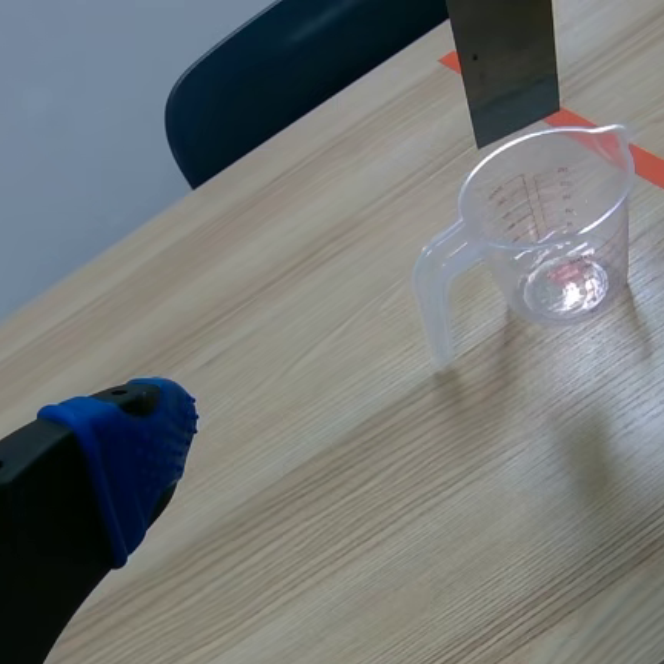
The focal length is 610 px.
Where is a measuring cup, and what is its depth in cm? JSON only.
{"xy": [543, 203], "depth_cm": 37.2}
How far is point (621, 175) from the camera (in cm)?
31.5
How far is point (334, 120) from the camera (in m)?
0.62
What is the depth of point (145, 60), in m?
0.95
